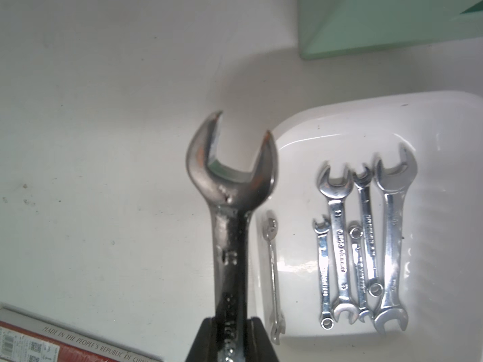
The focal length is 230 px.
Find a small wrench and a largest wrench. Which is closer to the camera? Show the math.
Small wrench: at (322, 228), depth ~ 21.4 cm
Largest wrench: at (234, 191), depth ~ 7.4 cm
Comparison: 7.4 < 21.4
Answer: largest wrench
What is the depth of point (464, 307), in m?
0.176
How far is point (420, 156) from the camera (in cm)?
19.5
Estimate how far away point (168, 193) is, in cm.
21.7
